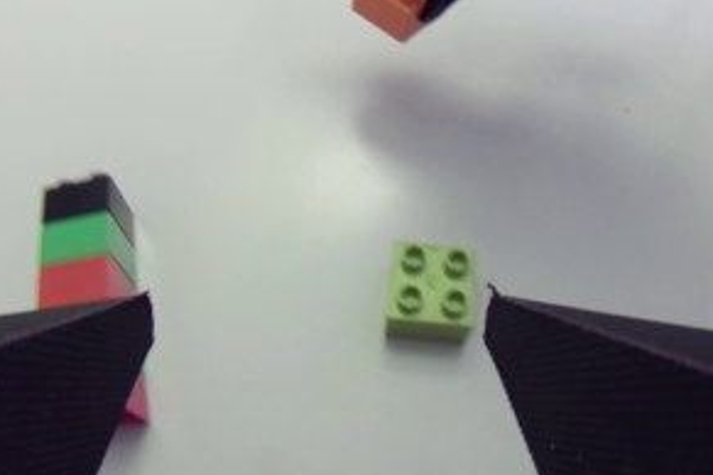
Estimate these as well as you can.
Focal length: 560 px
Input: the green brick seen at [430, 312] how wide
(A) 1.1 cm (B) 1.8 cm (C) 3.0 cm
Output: (C)
